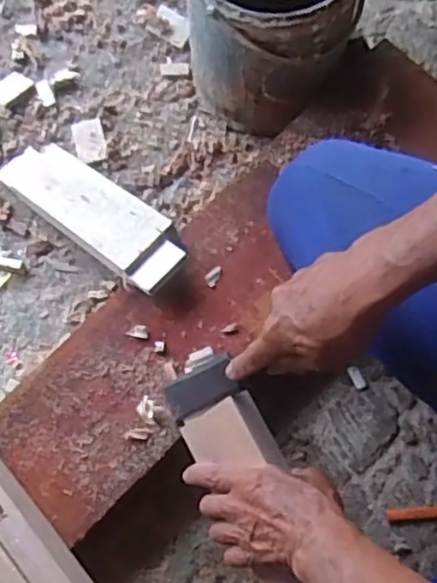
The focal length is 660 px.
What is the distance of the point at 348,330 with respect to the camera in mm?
465

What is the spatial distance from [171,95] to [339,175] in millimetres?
341

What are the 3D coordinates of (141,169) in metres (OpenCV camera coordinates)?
(-0.092, -0.141, 0.812)

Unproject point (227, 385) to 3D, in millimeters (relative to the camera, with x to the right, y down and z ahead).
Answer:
(7, 86, 596)

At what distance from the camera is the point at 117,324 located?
2.215ft

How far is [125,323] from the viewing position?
67.5cm

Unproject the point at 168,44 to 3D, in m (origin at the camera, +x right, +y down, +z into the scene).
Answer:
(-0.063, -0.299, 0.871)

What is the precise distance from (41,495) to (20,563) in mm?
93

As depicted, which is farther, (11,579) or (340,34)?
(340,34)

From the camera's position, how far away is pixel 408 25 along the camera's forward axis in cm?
87.5

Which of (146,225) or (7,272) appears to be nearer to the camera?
(146,225)

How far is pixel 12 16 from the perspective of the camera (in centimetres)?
88.7

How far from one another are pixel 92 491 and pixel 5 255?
30.4 cm

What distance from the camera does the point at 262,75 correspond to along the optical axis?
72.6 cm

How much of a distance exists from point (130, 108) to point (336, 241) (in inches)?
14.81

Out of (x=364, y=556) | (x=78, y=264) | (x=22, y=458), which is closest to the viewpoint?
(x=364, y=556)

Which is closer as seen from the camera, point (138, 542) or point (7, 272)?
point (138, 542)

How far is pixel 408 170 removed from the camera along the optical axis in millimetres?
569

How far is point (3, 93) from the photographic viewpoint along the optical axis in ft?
2.762

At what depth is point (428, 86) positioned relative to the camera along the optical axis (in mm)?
763

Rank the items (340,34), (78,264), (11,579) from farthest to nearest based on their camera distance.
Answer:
(78,264) → (340,34) → (11,579)

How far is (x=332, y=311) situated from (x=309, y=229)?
159 millimetres

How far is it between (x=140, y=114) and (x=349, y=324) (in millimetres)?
483
